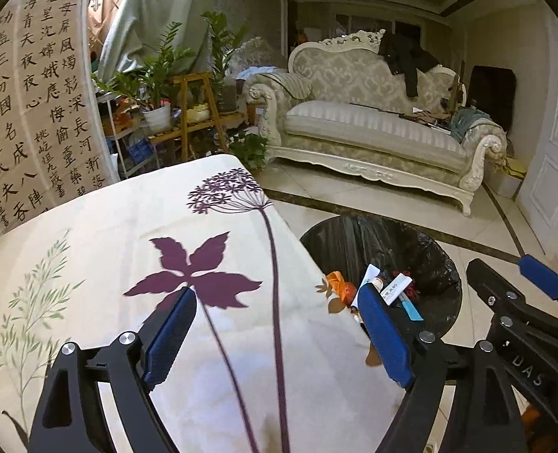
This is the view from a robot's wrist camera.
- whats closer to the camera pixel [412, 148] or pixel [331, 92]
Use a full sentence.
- When pixel [412, 148] and pixel [331, 92] are compared by distance to the camera, the closer is pixel [412, 148].
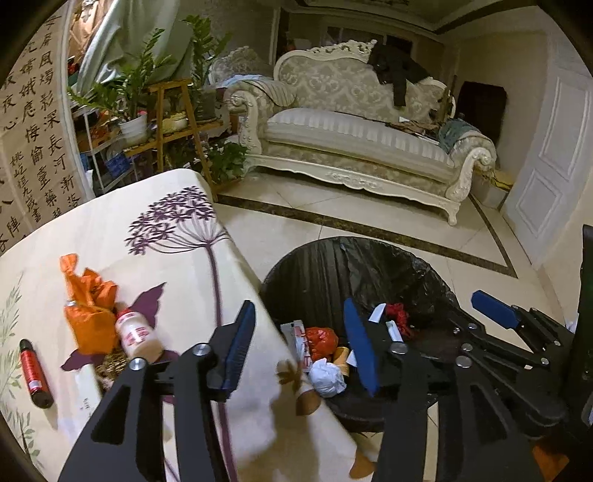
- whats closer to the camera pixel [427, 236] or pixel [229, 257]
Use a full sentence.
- When pixel [427, 236] and pixel [229, 257] are compared by distance to the camera, the closer is pixel [229, 257].
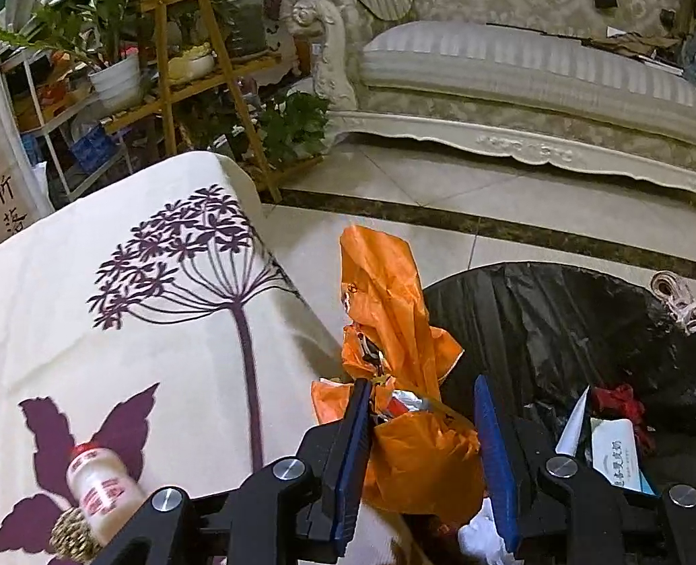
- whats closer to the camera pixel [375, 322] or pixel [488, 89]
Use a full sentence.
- When pixel [375, 322] and pixel [488, 89] are compared by distance to the camera, the closer is pixel [375, 322].
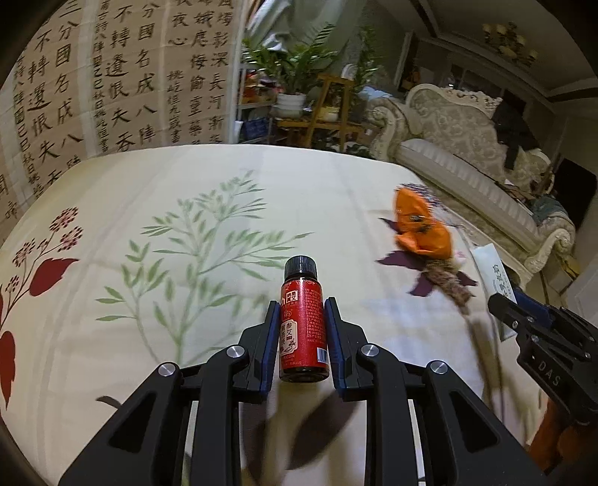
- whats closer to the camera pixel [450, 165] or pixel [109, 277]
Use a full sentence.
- When pixel [450, 165] and pixel [109, 277] are compared by distance to the camera, the closer is pixel [109, 277].
